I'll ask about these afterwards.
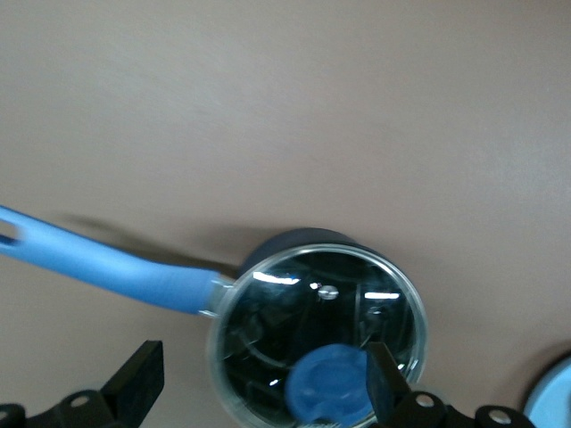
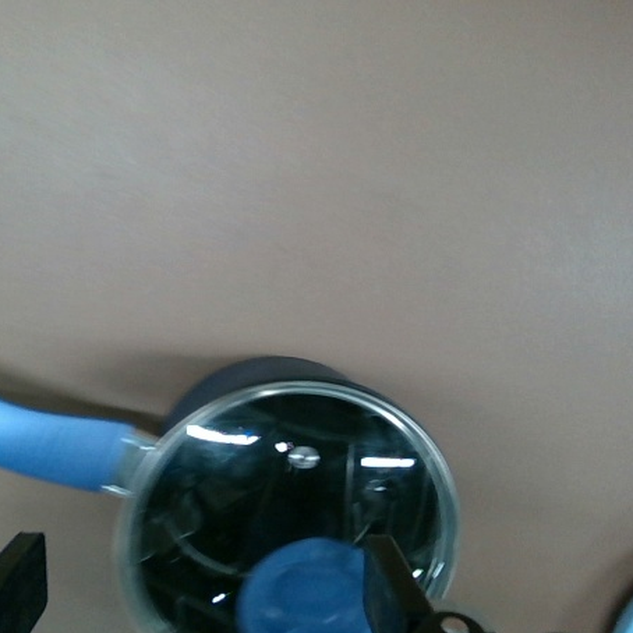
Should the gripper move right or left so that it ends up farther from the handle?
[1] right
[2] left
[1] right
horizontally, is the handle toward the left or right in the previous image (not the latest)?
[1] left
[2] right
[1] left
